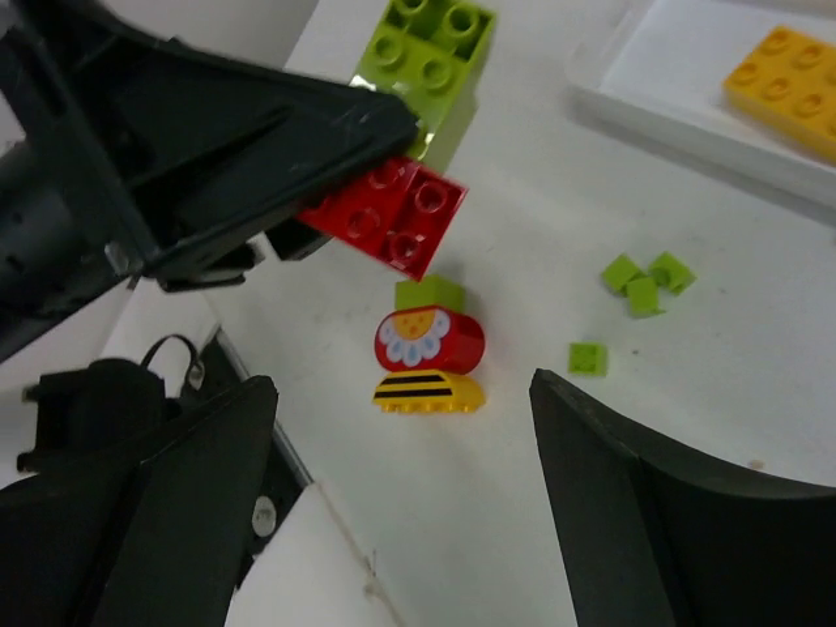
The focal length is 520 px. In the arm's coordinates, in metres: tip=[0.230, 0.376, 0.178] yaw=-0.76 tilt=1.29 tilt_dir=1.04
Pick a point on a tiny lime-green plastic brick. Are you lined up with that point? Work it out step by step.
Tiny lime-green plastic brick: pixel (588, 358)
Going straight down, the gripper lands at: (593, 431)
Gap right in the image ≈ 0.007 m
Gap up in the image ≈ 0.034 m
Image right, in the arm's axes = (cos(yaw), sin(yaw)) = (cos(-0.76), sin(-0.76)) = (0.725, -0.689)
Image up, in the arm's axes = (-sin(yaw), cos(yaw)) = (0.689, 0.725)
Move = gap right * image right + gap up * image up = 0.007 * (0.725, -0.689) + 0.034 * (0.689, 0.725) = (0.029, 0.020) m
New position = tip + move = (0.230, 0.376) + (0.029, 0.020) = (0.259, 0.396) m
Length of the move = sqrt(0.029^2 + 0.020^2) = 0.035 m
Lined up (within 0.02 m)? 0.035 >= 0.02, so no
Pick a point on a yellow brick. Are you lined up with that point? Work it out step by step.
Yellow brick: pixel (781, 84)
Going straight down, the gripper lands at: (593, 431)
Gap right in the image ≈ 0.112 m
Gap up in the image ≈ 0.135 m
Image right, in the arm's axes = (cos(yaw), sin(yaw)) = (cos(-0.76), sin(-0.76)) = (0.725, -0.689)
Image up, in the arm's axes = (-sin(yaw), cos(yaw)) = (0.689, 0.725)
Move = gap right * image right + gap up * image up = 0.112 * (0.725, -0.689) + 0.135 * (0.689, 0.725) = (0.174, 0.021) m
New position = tip + move = (0.230, 0.376) + (0.174, 0.021) = (0.404, 0.397) m
Length of the move = sqrt(0.174^2 + 0.021^2) = 0.175 m
Lined up (within 0.02 m)? 0.175 >= 0.02, so no
